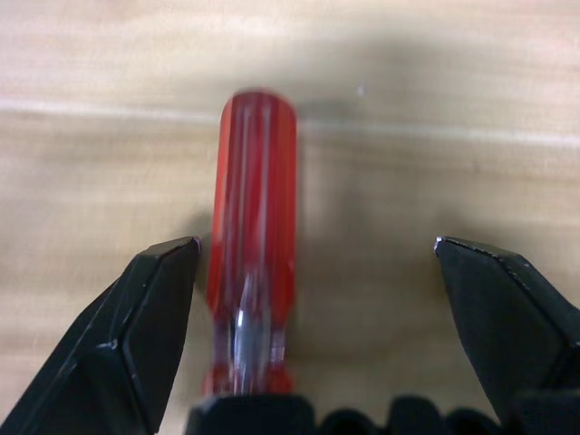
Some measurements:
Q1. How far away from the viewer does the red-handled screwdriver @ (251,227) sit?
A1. The camera sees the red-handled screwdriver @ (251,227) at a depth of 8.9 centimeters.

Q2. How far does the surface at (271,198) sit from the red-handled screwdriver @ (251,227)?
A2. The vector from the red-handled screwdriver @ (251,227) to the surface at (271,198) has a length of 0.9 centimeters.

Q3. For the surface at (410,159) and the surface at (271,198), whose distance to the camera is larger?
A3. For the surface at (410,159) versus the surface at (271,198), the deeper object is the surface at (410,159).

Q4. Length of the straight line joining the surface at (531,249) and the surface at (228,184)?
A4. Measured in 3D, the distance from the surface at (531,249) to the surface at (228,184) is 9.3 centimeters.

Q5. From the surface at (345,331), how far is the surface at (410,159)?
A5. The 3D distance between the surface at (345,331) and the surface at (410,159) comes to 5.8 centimeters.

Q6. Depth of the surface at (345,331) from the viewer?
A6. The surface at (345,331) lies at roughly 9.8 centimeters from the camera.

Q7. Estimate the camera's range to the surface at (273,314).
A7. From the lens, the surface at (273,314) is about 8.6 centimeters away.

